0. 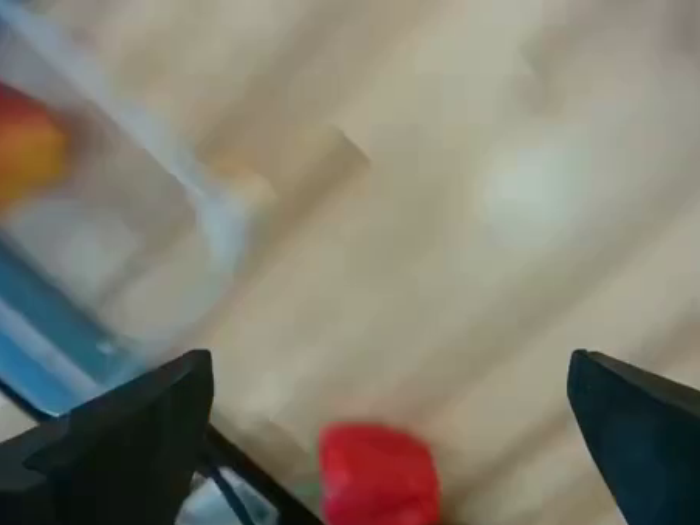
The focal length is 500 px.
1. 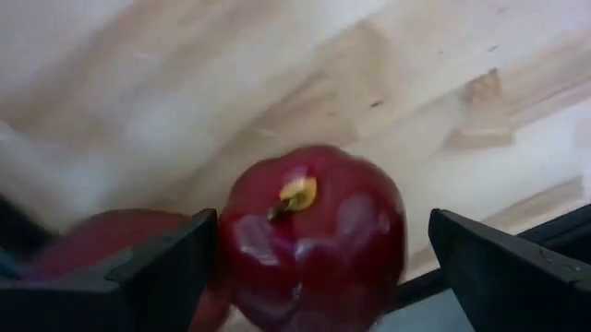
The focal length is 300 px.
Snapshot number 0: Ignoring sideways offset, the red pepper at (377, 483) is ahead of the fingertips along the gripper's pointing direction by fourteen centimetres.
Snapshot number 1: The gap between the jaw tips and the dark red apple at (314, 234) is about two centimetres.
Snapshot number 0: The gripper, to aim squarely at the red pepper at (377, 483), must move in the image down.
